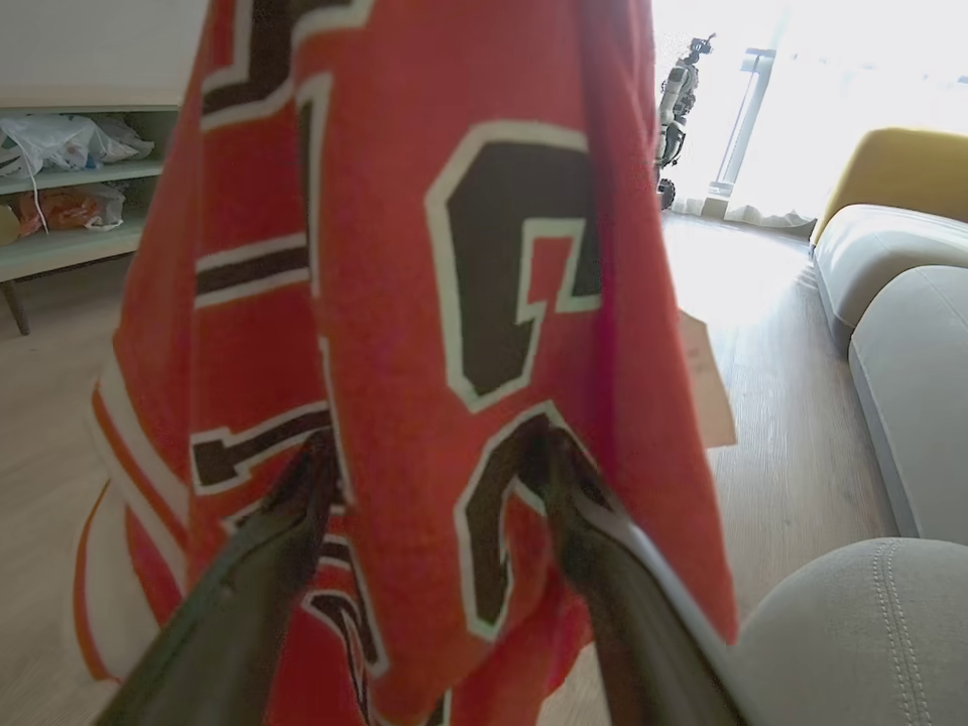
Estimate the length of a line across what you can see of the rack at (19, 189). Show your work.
True size: about 57.0 cm
Edges: (19, 89), (19, 330)
Size in the image = 330 - 89 = 241 px
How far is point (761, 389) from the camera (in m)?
1.308
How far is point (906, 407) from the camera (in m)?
0.944
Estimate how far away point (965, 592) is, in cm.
32.8
